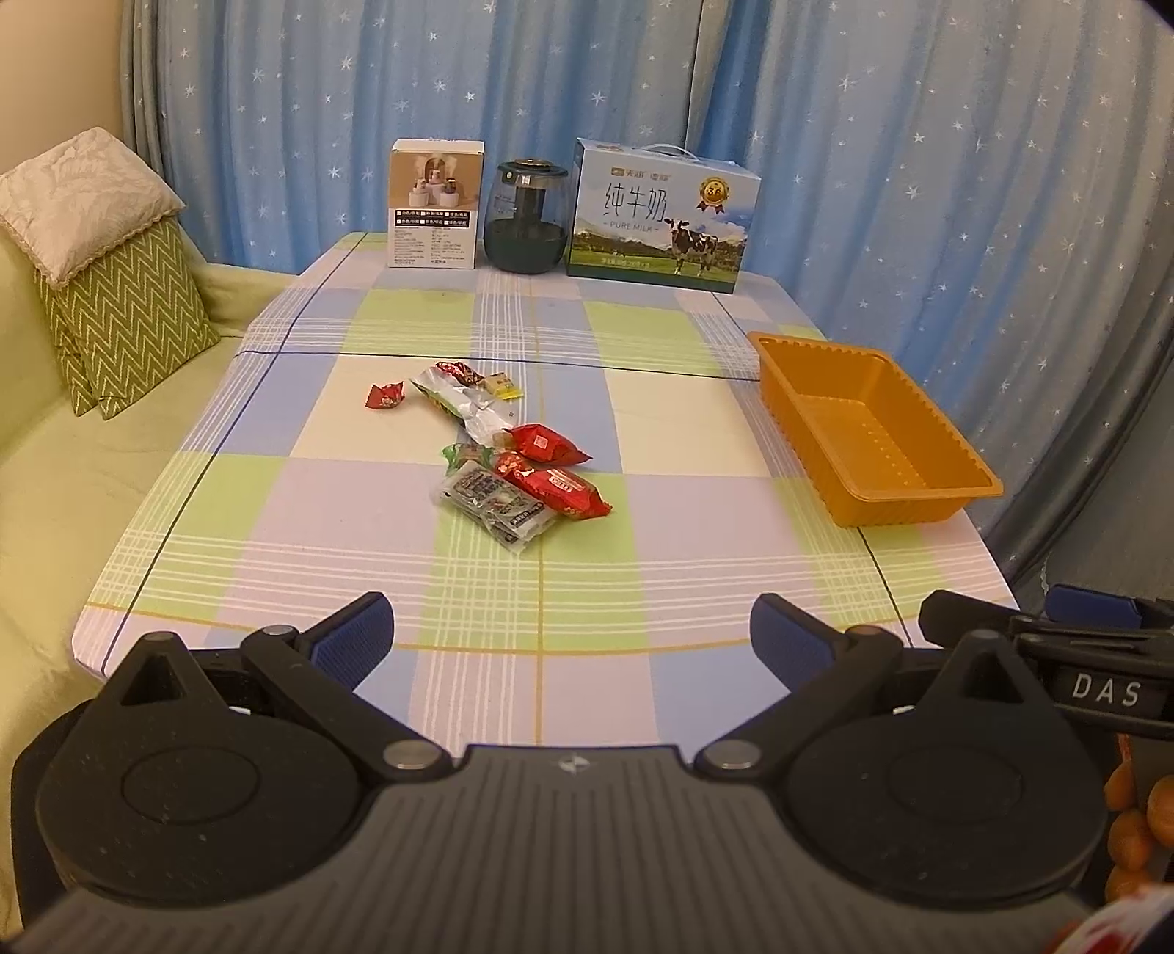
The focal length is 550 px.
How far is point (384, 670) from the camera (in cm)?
30.4
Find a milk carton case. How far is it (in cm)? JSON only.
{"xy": [654, 216], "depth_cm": 74.4}
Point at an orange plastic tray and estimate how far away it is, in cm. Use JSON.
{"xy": [878, 448], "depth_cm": 55.7}
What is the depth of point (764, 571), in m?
0.403
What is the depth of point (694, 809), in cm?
5.1
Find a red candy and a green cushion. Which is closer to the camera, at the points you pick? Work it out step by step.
Red candy: pixel (564, 492), depth ≈ 39.0 cm
Green cushion: pixel (132, 312), depth ≈ 88.0 cm
Compare the depths: 39.0 < 88.0
Closer: red candy
